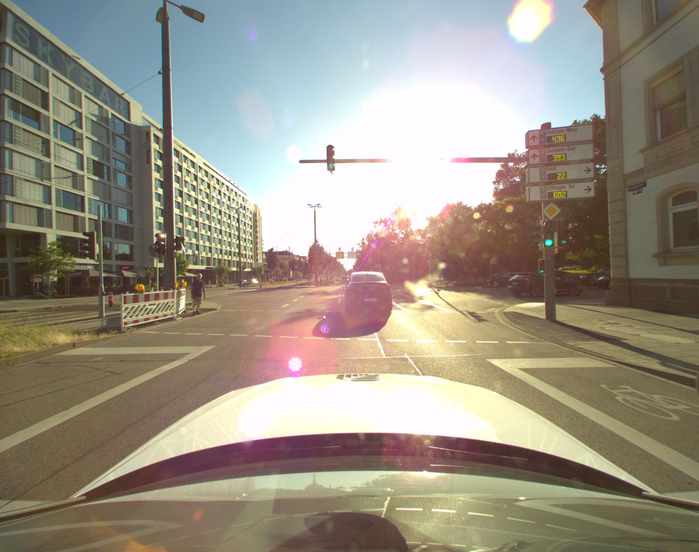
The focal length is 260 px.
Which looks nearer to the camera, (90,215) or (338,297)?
(338,297)

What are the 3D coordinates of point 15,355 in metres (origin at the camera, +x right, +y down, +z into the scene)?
(-6.47, 1.54, 4.99)

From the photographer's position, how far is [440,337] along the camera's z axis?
652 centimetres

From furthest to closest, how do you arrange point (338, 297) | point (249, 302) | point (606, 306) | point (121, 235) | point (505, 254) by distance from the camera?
point (121, 235) > point (505, 254) > point (338, 297) > point (249, 302) > point (606, 306)

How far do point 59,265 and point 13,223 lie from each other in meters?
6.94

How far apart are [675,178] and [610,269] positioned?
11.3 ft

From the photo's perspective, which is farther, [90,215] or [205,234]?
[205,234]

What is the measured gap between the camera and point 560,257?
43514 millimetres

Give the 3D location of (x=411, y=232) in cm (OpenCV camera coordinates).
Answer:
(1371, -995, 6302)

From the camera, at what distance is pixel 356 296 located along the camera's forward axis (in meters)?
9.96

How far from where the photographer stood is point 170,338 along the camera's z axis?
6.84 metres

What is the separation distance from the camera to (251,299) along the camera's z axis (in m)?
18.1

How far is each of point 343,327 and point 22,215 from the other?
47575 millimetres

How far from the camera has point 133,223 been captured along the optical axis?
47782 mm

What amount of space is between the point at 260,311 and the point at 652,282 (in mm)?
14638

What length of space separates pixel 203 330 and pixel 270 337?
8.01 feet

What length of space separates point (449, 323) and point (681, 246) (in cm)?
777

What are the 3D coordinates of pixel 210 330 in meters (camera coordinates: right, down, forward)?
(-4.25, 1.63, 7.75)

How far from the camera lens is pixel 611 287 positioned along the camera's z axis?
1027cm

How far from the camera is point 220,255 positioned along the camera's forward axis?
246 feet

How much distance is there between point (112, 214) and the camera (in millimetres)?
43749

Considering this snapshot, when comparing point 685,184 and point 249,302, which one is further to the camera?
point 249,302

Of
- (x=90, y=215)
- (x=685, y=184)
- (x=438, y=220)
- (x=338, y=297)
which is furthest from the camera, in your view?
(x=438, y=220)
